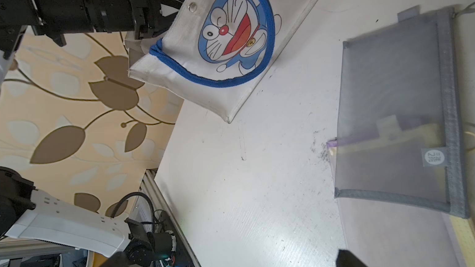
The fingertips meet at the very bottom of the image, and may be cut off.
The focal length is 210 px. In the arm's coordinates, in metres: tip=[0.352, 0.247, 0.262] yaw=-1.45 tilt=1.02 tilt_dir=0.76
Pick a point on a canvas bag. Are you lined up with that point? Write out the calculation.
Canvas bag: at (211, 51)
Spot straight below the gripper: (365, 233)
Gap right in the picture ~ -0.154 m
Gap up in the picture ~ 0.267 m
Picture right, in the arm's axes = (cos(yaw), sin(yaw)) = (cos(-1.45), sin(-1.45)) = (0.121, -0.993)
Picture up, in the arm's axes = (-sin(yaw), cos(yaw)) = (0.993, 0.121)
Move = gap right * picture right + gap up * picture up = -0.154 * (0.121, -0.993) + 0.267 * (0.993, 0.121) = (0.246, 0.185) m
Target = tip + move = (0.352, 0.247) + (0.246, 0.185) = (0.598, 0.432) m
Distance to move = sqrt(0.246**2 + 0.185**2) = 0.308 m
Lined up (within 0.02 m)? 0.308 >= 0.02, so no
